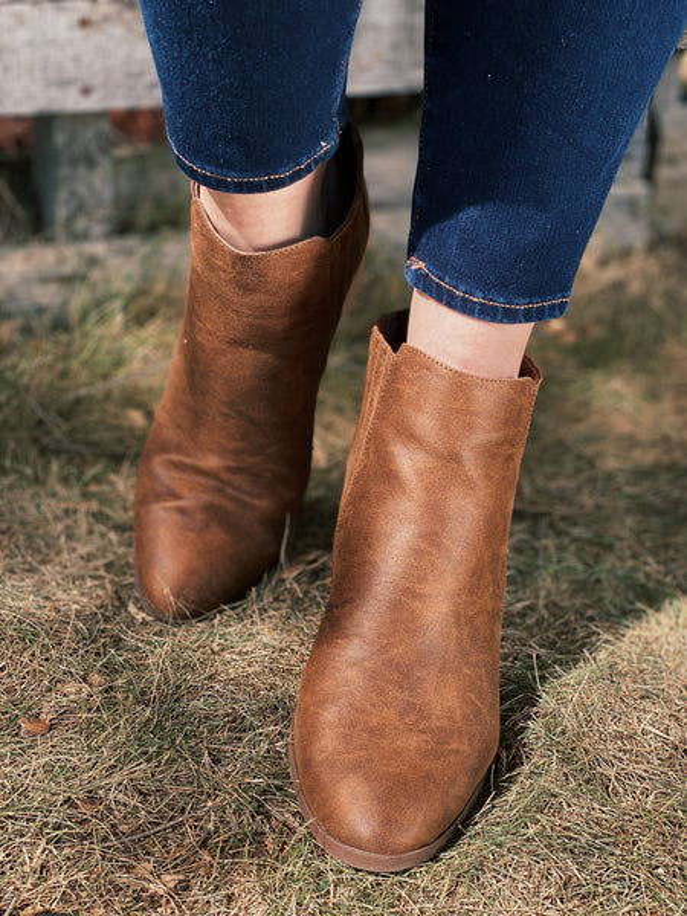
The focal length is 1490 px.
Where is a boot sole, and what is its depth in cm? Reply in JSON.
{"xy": [374, 857], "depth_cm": 75.9}
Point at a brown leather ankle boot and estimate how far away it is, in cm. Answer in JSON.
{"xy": [409, 611], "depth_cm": 80.2}
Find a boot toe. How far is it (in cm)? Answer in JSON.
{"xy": [379, 806], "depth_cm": 76.0}
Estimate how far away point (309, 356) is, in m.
0.90
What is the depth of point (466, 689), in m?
0.80
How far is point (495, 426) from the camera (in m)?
0.80
